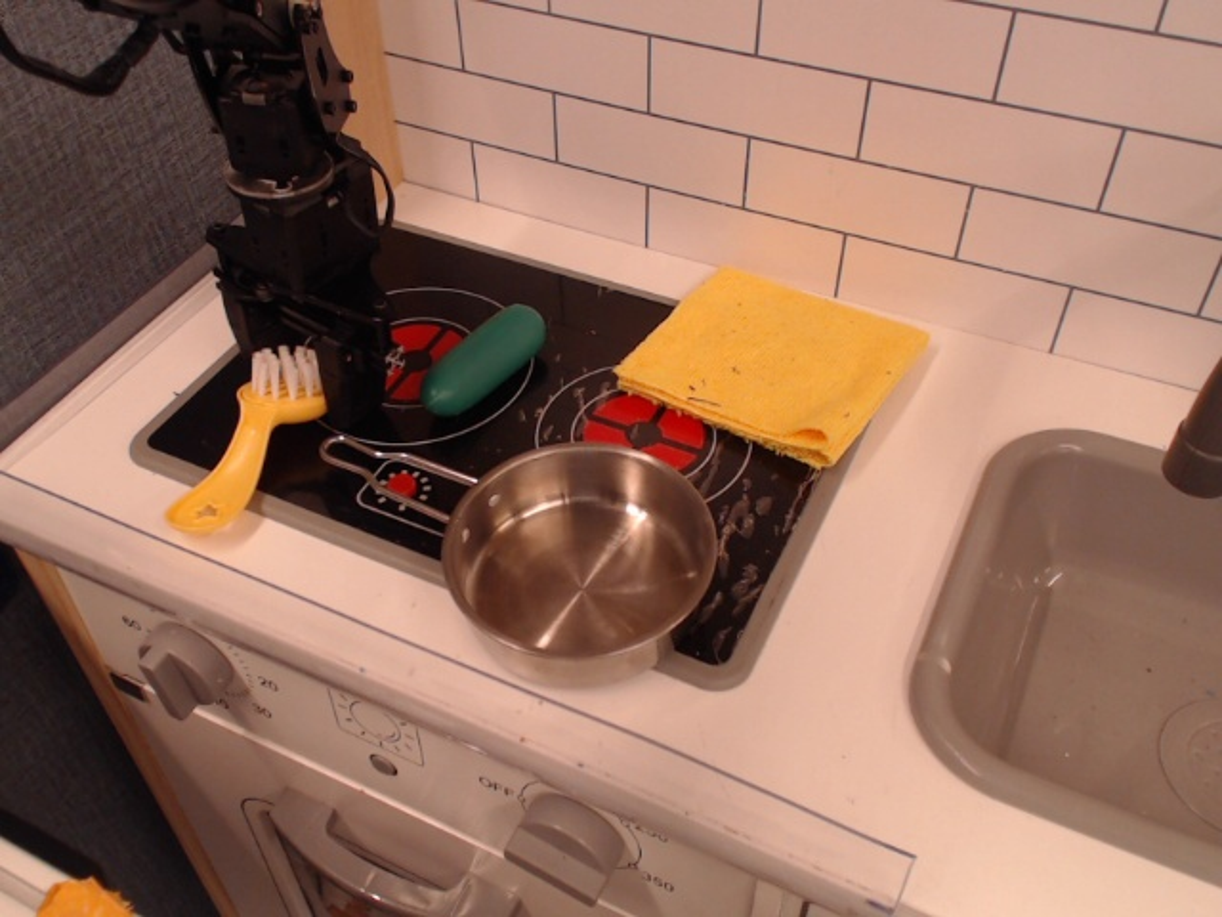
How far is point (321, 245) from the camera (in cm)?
45.6
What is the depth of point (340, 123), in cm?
43.8
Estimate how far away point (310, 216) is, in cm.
44.5
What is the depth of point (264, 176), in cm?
43.1
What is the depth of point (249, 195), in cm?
42.7
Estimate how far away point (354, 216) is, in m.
0.465
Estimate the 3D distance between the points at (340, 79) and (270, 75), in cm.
2.6
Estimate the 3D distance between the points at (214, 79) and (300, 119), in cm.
3.5
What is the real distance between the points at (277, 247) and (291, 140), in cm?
4.7
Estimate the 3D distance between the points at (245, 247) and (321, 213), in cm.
5.1
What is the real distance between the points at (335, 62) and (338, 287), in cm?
8.6
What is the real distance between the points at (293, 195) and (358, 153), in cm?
3.9
